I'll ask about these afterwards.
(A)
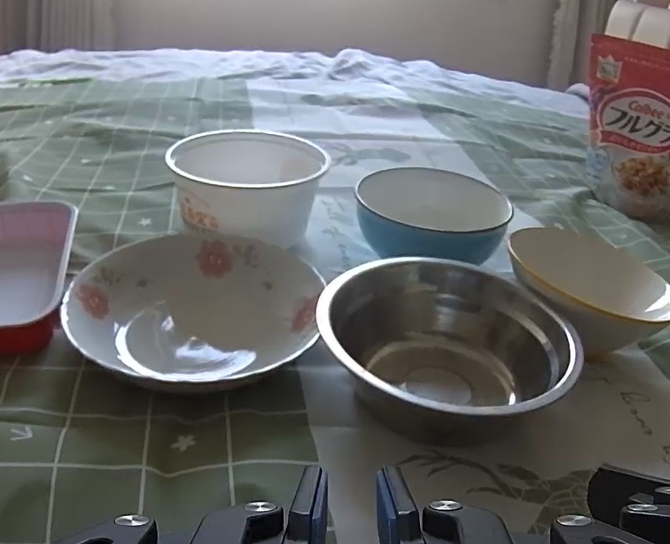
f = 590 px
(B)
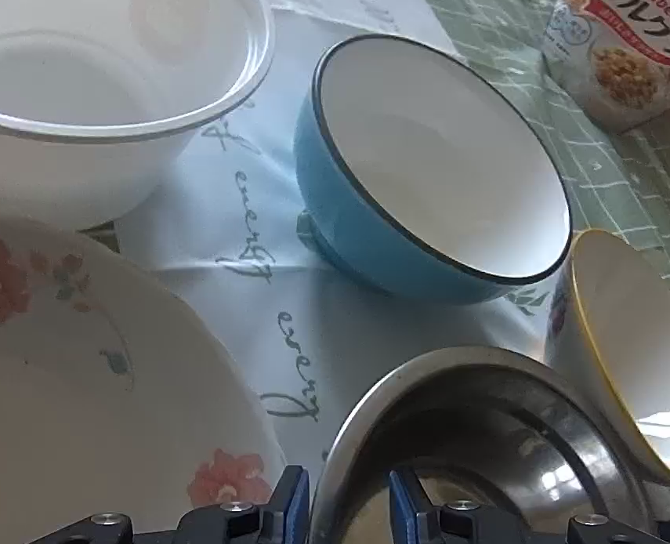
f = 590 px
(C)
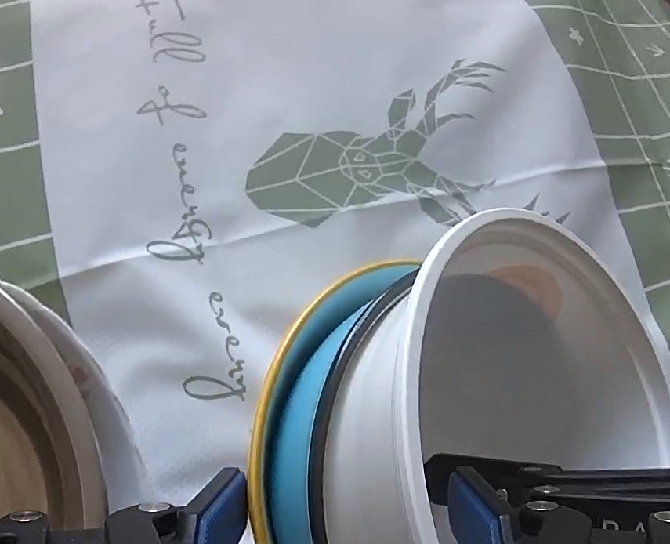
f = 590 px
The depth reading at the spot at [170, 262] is two hundred forty-nine millimetres.
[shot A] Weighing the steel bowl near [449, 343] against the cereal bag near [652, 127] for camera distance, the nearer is the steel bowl.
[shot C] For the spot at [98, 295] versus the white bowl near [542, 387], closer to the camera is the white bowl near [542, 387].
